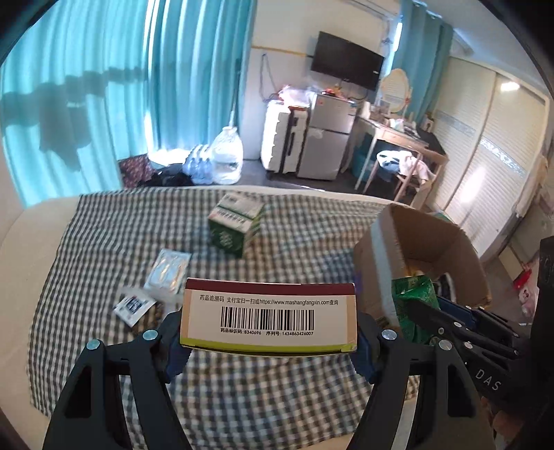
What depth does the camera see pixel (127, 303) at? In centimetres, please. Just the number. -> 30
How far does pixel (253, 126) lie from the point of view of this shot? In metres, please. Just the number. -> 1.85
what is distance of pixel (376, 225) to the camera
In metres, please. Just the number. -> 0.38
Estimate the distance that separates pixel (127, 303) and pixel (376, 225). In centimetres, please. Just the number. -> 49
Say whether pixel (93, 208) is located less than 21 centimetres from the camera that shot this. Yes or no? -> No.
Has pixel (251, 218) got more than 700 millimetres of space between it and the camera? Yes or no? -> No.
